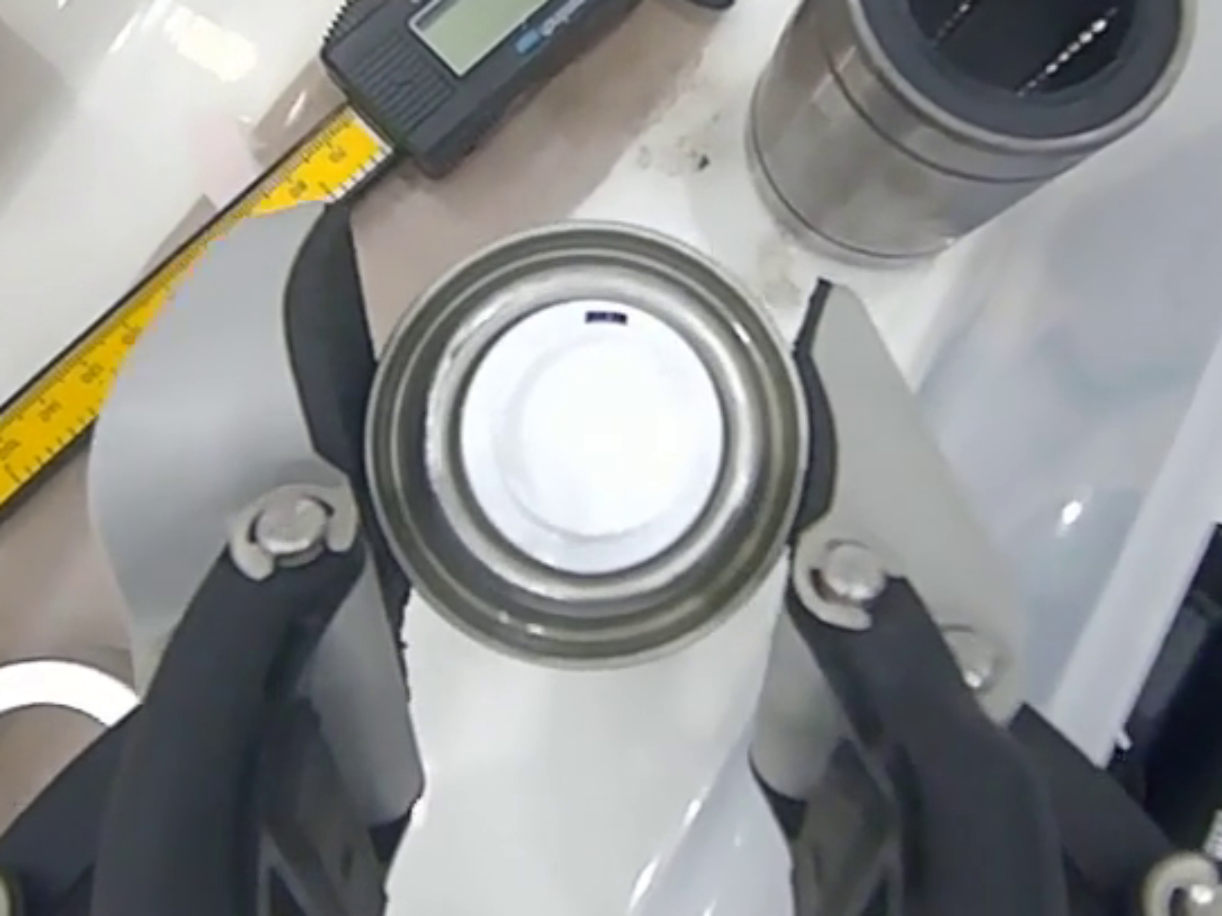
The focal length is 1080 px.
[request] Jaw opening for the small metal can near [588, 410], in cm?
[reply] 4.4 cm
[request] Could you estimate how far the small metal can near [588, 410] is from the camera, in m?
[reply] 0.108 m
